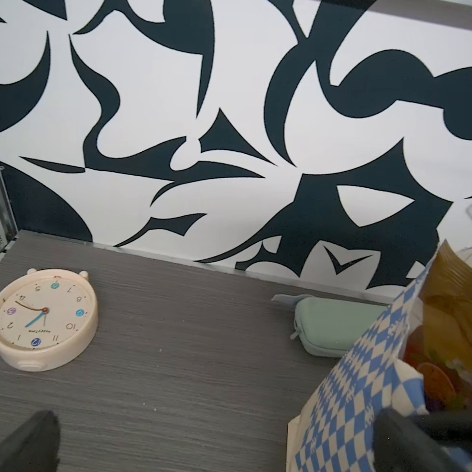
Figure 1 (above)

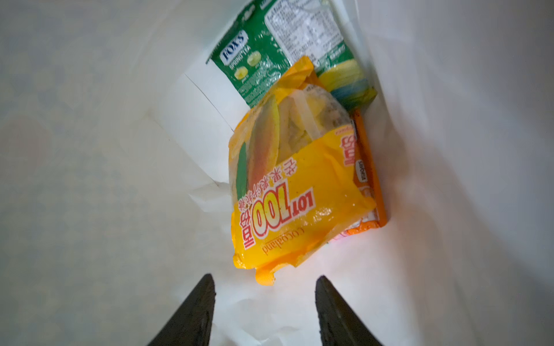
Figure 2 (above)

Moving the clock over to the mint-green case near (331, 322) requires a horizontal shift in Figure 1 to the right.
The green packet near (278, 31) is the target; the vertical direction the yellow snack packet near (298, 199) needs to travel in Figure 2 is up.
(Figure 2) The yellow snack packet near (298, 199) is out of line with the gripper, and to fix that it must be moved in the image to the left.
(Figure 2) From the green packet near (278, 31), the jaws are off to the left as seen in the photo.
